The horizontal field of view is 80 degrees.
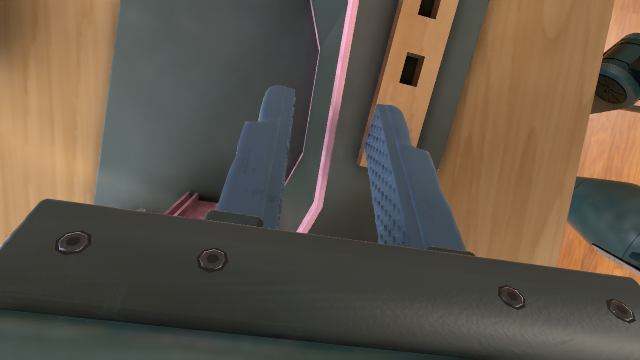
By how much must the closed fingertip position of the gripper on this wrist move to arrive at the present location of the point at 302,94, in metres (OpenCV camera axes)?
(-0.018, -0.043, 0.149)

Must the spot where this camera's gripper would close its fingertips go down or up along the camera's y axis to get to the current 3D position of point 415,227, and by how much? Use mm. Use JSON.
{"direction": "down", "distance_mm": 36}

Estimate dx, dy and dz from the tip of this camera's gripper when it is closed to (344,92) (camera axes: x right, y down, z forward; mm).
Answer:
(15, -45, 151)

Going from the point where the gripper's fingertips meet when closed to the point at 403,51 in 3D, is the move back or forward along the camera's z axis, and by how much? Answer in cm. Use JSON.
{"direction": "forward", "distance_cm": 13.4}

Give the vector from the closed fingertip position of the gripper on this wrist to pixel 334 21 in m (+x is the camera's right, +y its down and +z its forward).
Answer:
(0.003, -0.053, 0.036)

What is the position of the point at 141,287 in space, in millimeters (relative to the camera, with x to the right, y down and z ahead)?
(-25, 15, 54)

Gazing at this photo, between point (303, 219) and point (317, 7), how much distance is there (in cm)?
15.2

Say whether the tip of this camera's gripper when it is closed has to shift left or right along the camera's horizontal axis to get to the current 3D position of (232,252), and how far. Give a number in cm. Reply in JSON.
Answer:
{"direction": "left", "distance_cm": 1.9}

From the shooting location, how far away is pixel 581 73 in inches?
12.82

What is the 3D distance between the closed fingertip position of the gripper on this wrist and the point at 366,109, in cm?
16.2

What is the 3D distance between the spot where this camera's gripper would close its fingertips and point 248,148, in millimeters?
53

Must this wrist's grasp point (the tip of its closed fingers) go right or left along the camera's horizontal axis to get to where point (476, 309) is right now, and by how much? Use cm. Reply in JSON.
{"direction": "right", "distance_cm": 2.1}

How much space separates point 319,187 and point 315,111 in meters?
0.090

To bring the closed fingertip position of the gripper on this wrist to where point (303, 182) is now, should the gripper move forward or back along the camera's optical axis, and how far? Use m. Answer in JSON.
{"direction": "forward", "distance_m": 0.065}

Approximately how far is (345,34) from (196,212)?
18.9 centimetres

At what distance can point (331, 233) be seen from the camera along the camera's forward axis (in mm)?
326

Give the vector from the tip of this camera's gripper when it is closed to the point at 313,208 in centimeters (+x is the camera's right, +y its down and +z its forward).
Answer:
(-0.7, 3.6, 0.4)

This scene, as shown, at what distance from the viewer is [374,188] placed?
5.03 inches

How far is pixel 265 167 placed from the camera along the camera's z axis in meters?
0.101

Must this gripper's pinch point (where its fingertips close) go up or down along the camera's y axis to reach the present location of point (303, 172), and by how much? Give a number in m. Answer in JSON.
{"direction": "down", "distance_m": 0.020}
